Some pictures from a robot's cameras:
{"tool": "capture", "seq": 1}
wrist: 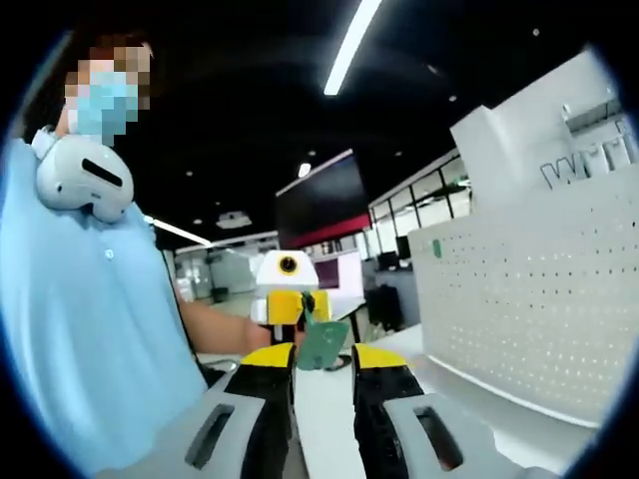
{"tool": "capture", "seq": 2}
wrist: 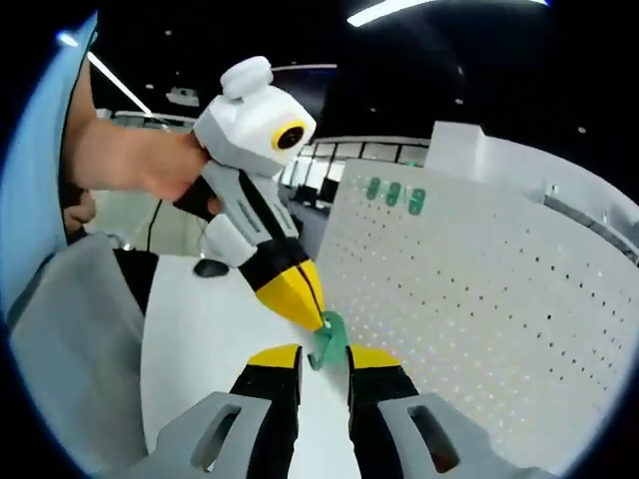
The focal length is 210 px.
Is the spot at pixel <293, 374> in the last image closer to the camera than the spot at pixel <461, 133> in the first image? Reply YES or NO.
YES
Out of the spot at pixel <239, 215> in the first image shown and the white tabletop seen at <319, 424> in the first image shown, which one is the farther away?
spot at pixel <239, 215> in the first image shown
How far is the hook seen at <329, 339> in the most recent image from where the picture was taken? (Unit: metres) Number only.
0.13
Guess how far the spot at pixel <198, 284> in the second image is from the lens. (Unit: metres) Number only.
0.44
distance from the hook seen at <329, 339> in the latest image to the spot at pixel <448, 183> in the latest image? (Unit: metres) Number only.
0.27
